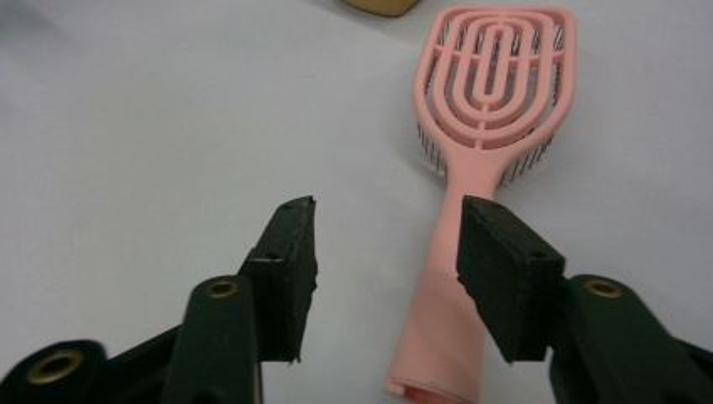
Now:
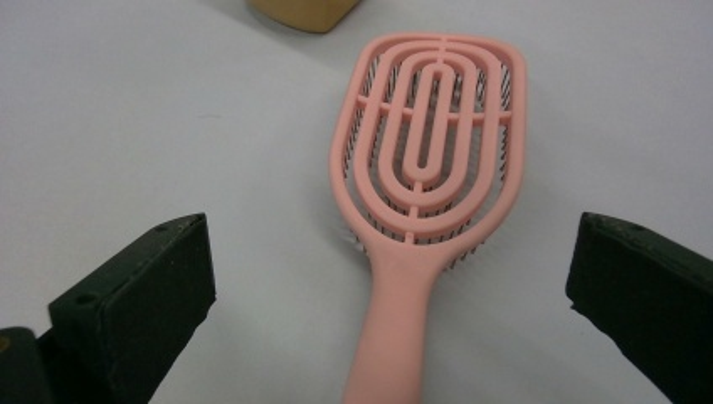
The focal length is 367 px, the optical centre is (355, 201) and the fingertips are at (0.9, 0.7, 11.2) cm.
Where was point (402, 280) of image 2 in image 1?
[473, 173]
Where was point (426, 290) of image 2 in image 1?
[493, 181]
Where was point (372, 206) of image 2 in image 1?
[448, 121]
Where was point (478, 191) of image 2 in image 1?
[535, 108]
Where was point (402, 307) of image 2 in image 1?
[474, 191]
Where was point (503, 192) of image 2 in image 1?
[556, 108]
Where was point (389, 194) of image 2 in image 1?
[461, 113]
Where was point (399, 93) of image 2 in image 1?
[468, 44]
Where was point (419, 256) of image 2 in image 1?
[487, 157]
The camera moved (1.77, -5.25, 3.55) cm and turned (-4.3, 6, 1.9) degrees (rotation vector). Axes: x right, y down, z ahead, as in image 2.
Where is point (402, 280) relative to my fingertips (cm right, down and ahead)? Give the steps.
Match in image 1: (473, 173)
Lens distortion: small
Corrected for the turn = (473, 173) rotated by (4.3, -6, -1.9) degrees = (431, 143)
Parallax in y = 143 - 280 = -137 px
Pixels from centre = 143 - 201 = -58 px
Depth = (focal length * move down - pixels from centre * move ahead) / parallax = (367 * (-5.25) - (-58) * 3.55) / (-137) = (-1926.75 - (-205.9)) / (-137) = -1720.85 / (-137) = 12.6 cm
Right of the camera = (x - centre x) * depth / focal length = (402 - 355) * 12.6 / 367 = 1.6 cm
Down from the camera = (y - centre y) * depth / focal length = (280 - 201) * 12.6 / 367 = 2.7 cm
Offset = (right, down, depth) - fingertips = (1.6, 2.7, 12.6) - (0.9, 0.7, 11.2) = (0.7, 2.0, 1.4) cm
Would closing now pinch that exact spot? no
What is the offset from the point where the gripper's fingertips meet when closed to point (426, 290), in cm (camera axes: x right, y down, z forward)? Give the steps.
Match in image 1: (493, 181)
Lens distortion: small
Corrected for the turn = (493, 181) rotated by (4.3, -6, -1.9) degrees = (450, 150)
Parallax in y = 150 - 290 = -140 px
Pixels from centre = 150 - 201 = -51 px
Depth = (focal length * move down - pixels from centre * move ahead) / parallax = (367 * (-5.25) - (-51) * 3.55) / (-140) = (-1926.75 - (-181.05)) / (-140) = -1745.7 / (-140) = 12.5 cm
Right of the camera = (x - centre x) * depth / focal length = (426 - 355) * 12.5 / 367 = 2.4 cm
Down from the camera = (y - centre y) * depth / focal length = (290 - 201) * 12.5 / 367 = 3.0 cm
Offset = (right, down, depth) - fingertips = (2.4, 3.0, 12.5) - (0.9, 0.7, 11.2) = (1.5, 2.3, 1.3) cm
Would closing now pinch that exact spot? no
